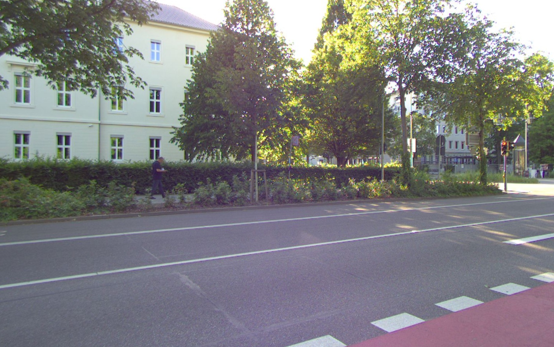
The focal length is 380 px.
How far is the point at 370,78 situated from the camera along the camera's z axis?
19.1m

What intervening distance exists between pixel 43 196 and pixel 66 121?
19.9 m

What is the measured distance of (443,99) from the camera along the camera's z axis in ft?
73.0

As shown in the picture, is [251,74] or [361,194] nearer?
[251,74]

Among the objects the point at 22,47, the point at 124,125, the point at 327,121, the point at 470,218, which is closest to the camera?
the point at 470,218

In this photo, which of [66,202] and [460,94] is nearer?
[66,202]

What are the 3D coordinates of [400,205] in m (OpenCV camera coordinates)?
(4.46, 1.09, 13.75)

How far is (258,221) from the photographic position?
968 cm

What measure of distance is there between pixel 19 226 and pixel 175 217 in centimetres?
364

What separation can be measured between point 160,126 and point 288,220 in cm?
2573

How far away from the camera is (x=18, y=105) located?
27280mm

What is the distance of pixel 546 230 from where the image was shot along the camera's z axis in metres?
8.27

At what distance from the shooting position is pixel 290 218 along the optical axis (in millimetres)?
10272

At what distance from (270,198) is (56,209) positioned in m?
7.31

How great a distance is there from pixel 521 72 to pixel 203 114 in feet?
58.5

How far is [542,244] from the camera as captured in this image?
6.99 metres

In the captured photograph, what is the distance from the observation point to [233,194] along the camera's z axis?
14.6 metres

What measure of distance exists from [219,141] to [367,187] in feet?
31.5

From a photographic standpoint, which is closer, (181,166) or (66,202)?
(66,202)

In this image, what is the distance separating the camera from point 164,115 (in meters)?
32.8

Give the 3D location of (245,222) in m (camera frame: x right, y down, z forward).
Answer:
(-0.80, 1.17, 9.58)

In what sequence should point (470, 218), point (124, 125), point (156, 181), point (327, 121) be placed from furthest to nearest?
point (124, 125), point (327, 121), point (156, 181), point (470, 218)

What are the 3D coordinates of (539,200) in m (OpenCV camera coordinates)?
(10.35, 1.03, 14.90)
